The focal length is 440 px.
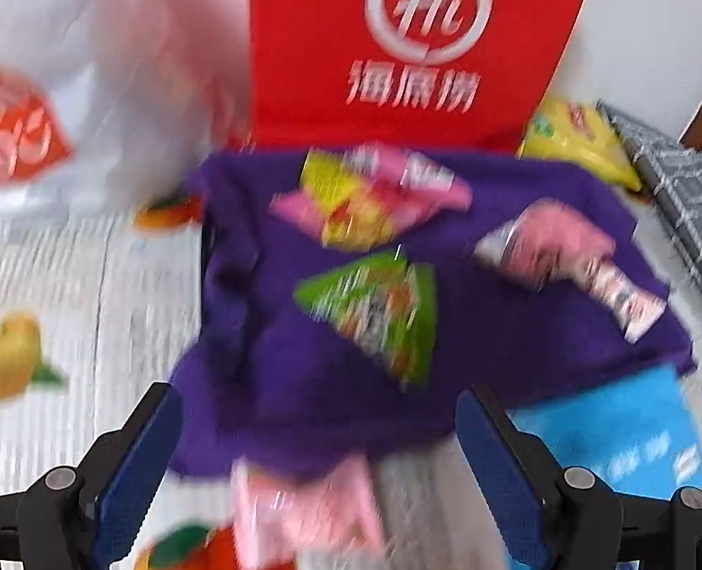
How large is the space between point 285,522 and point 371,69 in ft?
0.893

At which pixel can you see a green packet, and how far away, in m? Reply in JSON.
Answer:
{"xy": [377, 311], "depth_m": 0.223}

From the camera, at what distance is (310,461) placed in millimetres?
191

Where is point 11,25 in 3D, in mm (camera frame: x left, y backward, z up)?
(162, -135, 126)

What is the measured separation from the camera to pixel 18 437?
18.7 cm

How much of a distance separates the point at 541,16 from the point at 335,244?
0.224 meters

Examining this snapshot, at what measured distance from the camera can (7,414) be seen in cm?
19.2

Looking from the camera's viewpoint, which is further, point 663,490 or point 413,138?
point 413,138

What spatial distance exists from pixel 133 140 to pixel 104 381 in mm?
148

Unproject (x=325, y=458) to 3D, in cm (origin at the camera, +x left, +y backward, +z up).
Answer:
(1.1, -19.3, -8.1)

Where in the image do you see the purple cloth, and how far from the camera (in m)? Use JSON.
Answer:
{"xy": [271, 351], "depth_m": 0.247}

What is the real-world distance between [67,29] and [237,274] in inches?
6.77

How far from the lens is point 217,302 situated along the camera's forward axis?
0.224 m

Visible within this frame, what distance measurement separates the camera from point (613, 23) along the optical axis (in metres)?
0.365

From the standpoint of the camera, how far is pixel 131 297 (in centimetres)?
25.4

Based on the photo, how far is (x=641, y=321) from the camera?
264 mm

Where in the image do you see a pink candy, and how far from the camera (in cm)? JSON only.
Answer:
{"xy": [562, 248], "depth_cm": 27.2}

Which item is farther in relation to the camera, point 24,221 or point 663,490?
point 24,221

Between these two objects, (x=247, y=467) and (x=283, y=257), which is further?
(x=283, y=257)

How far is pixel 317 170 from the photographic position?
0.782 ft
